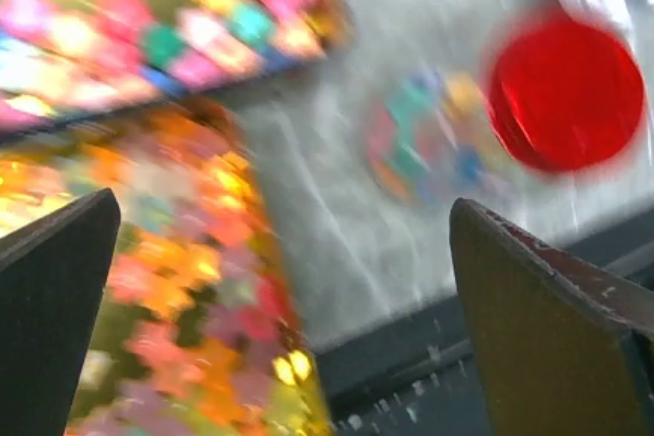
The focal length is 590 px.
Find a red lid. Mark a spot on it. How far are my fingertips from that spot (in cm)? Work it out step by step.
Where the fingertips would meet: at (281, 210), depth ~ 14.9 cm
Red lid: at (567, 91), depth ~ 21.5 cm
Ahead = object depth - fingertip depth = 21.5 - 14.9 = 6.6 cm
Right of the fingertips ~ 10.2 cm
Down from the fingertips ~ -3.5 cm
Straight-line distance = sqrt(ahead**2 + right**2 + down**2) = sqrt(6.6**2 + 10.2**2 + (-3.5)**2) = 12.6 cm
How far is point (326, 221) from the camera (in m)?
0.314
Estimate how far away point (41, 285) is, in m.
0.108
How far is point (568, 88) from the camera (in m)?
0.215
